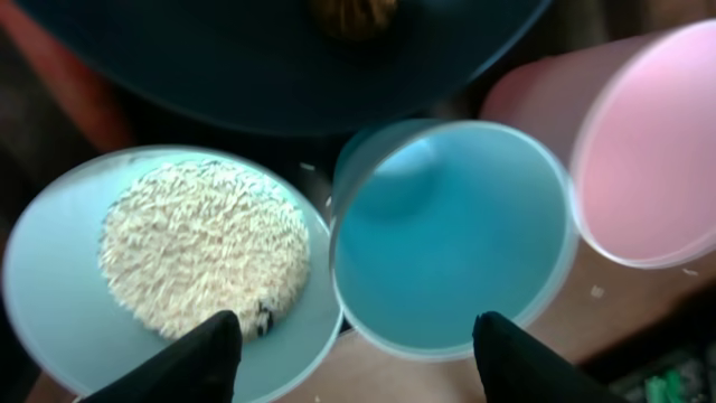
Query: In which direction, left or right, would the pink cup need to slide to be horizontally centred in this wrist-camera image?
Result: Left
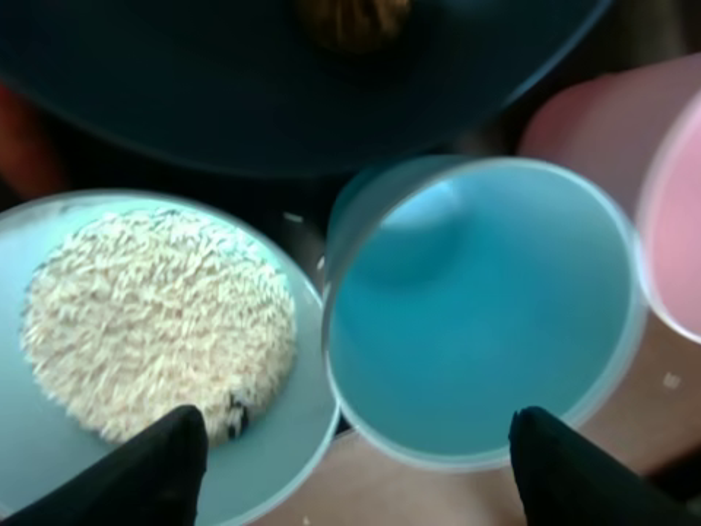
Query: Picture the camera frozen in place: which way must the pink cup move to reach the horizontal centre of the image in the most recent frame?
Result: Left
